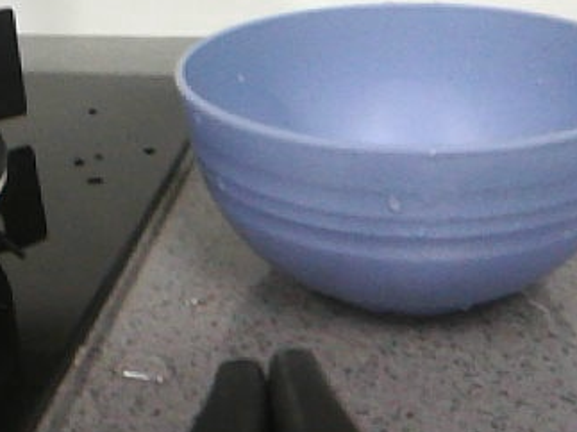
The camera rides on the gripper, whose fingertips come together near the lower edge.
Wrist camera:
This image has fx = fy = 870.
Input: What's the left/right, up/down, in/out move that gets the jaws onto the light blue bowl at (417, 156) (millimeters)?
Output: I'd say 36 mm to the right, 2 mm up and 101 mm forward.
